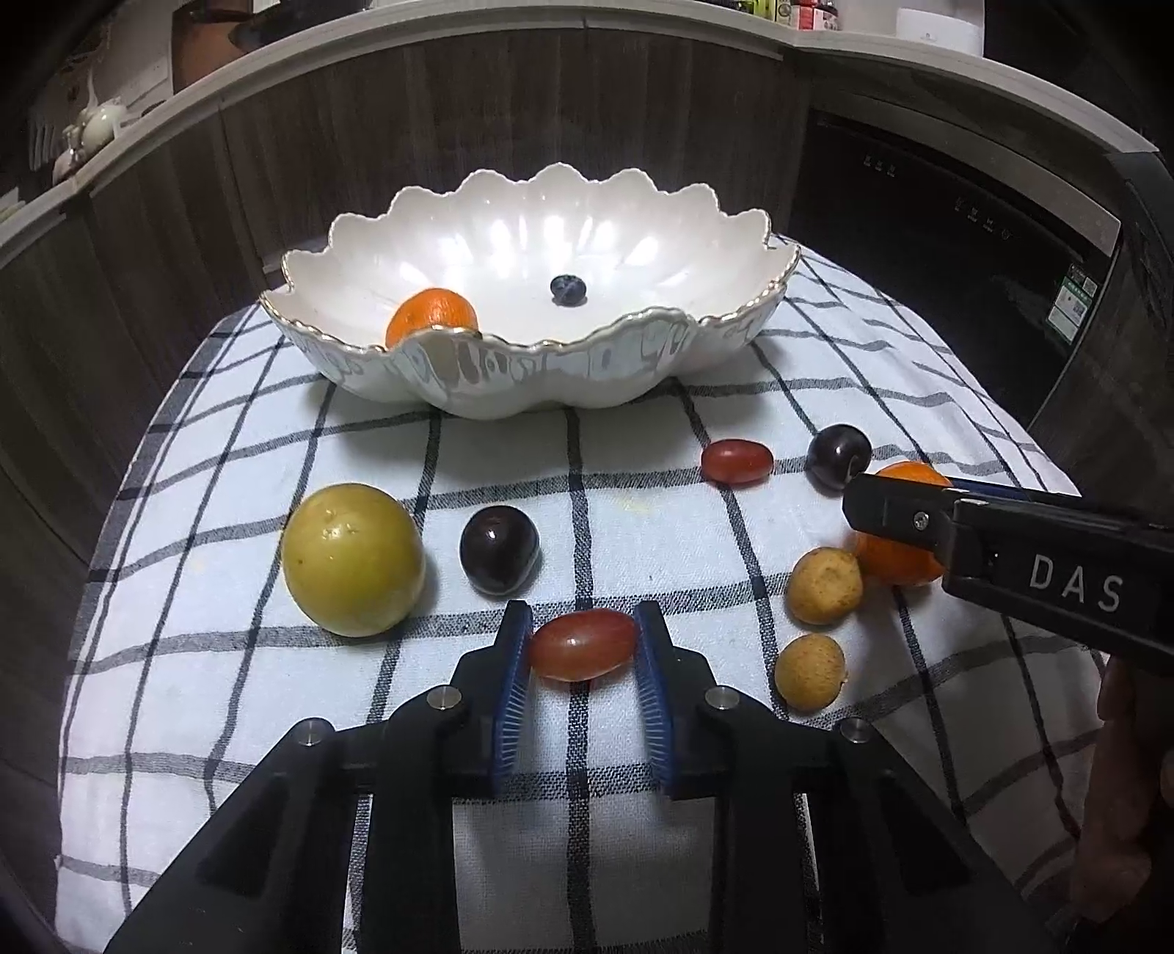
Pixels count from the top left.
A person stands across from the camera looking straight at it. To that person, is the red grape at 584,646 on the right or left side of the green fruit at 353,569?
=> left
Moving straight from the camera at a steady speed, which of the dark plum or the blueberry would be reached sooner?
=> the dark plum
Scanning the photo from top to bottom, which of the dark plum or the blueberry would you reach first?
=> the blueberry
Suppose the green fruit at 353,569 gets flicked horizontally so it crosses the whole picture before leaving. Does it go left or right?
=> right
